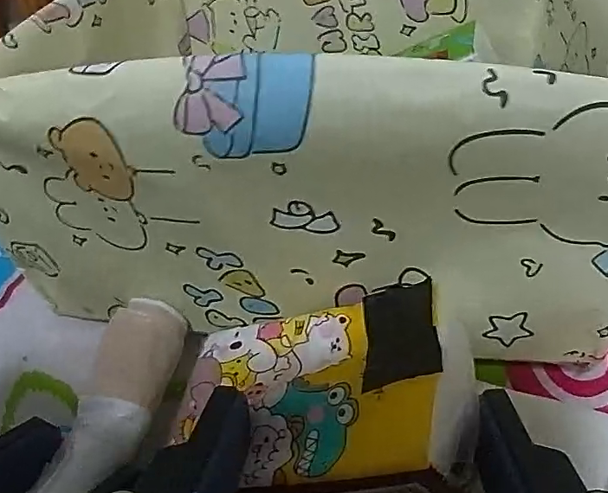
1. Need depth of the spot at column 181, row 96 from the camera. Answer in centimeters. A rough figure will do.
10 centimeters
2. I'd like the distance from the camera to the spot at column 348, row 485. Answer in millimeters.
100 millimeters
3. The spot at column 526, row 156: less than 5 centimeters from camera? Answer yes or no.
no
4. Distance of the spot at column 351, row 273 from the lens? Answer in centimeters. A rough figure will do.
13 centimeters
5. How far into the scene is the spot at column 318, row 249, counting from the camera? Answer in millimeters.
128 millimeters
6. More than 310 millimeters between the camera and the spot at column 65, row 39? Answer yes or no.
no
